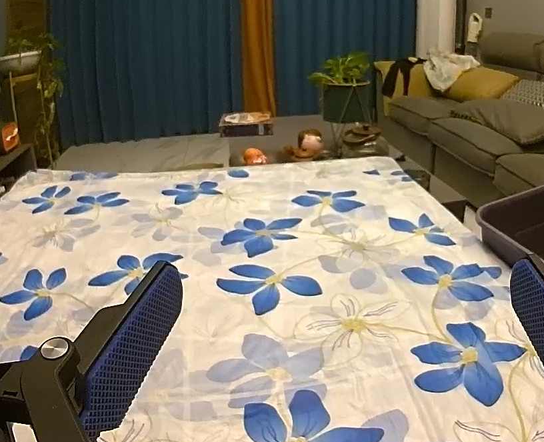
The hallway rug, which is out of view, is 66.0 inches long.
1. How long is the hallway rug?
The hallway rug is 66.0 inches long.
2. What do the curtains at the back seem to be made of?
They seem to be made of fabric.
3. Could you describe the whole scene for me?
A surface covered with a white cloth with blue flowers fills the foreground, with dark gripper fingers with blue pads at the edges of the view. Behind it is a living room with a grey sofa, cushions, leafy plants and a low table holding a few small items. Blue curtains with an orange-brown strip hang across the back.
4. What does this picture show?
It shows a robot gripper's view over a floral-covered surface in a living room.
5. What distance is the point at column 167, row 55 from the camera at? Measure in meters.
3.13m
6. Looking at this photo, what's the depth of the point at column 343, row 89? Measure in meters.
1.44m
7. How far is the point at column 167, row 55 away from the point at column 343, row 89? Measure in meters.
2.23m
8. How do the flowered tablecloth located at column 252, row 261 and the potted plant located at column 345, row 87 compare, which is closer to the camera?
The flowered tablecloth
